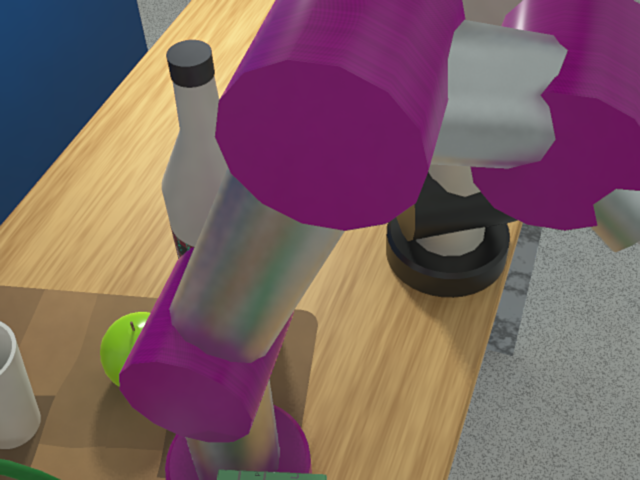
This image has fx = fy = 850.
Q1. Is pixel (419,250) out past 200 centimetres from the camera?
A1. no

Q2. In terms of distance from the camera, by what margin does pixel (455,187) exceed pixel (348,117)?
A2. ~39.9 centimetres

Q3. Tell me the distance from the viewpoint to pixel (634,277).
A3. ~186.4 centimetres

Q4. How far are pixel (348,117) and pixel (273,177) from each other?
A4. ~4.9 centimetres

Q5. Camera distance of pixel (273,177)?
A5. ~34.3 centimetres

